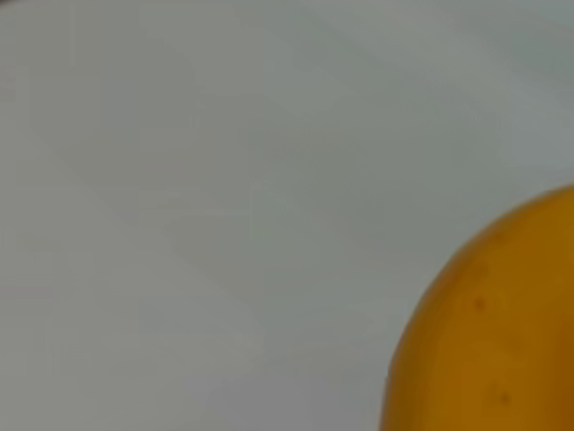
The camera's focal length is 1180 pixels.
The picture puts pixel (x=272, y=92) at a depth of 52.2 cm.
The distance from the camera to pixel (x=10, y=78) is 51.9 cm.
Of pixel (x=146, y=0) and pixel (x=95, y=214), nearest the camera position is pixel (x=95, y=214).
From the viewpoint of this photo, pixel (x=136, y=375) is 41.6 cm away.
